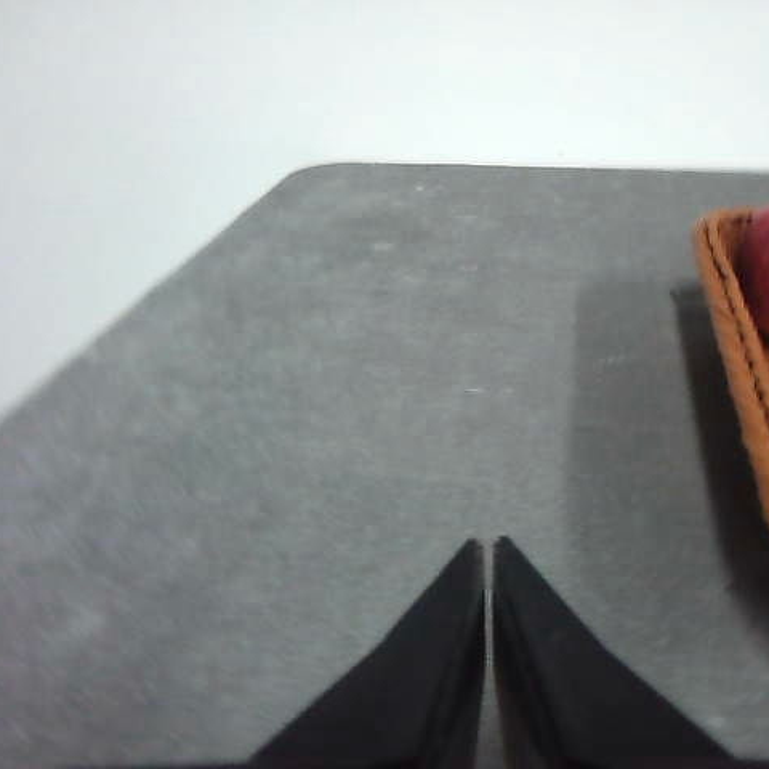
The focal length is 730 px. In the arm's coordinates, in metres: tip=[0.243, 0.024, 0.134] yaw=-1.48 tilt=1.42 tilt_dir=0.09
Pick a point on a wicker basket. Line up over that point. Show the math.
Wicker basket: pixel (766, 431)
Going straight down, the gripper lands: below the picture
Error right in the picture ≈ 0.093 m
Error up in the picture ≈ 0.114 m
Picture right, in the arm's axes = (cos(yaw), sin(yaw)) = (cos(-1.48), sin(-1.48)) = (0.091, -0.996)
Picture up, in the arm's axes = (-sin(yaw), cos(yaw)) = (0.996, 0.091)
Move = error right * picture right + error up * picture up = 0.093 * (0.091, -0.996) + 0.114 * (0.996, 0.091) = (0.122, -0.082) m
Target = tip + move = (0.243, 0.024) + (0.122, -0.082) = (0.365, -0.058) m
Distance to move = sqrt(0.122^2 + (-0.082)^2) = 0.147 m
Already lined up (within 0.02 m)? 0.147 >= 0.02, so no
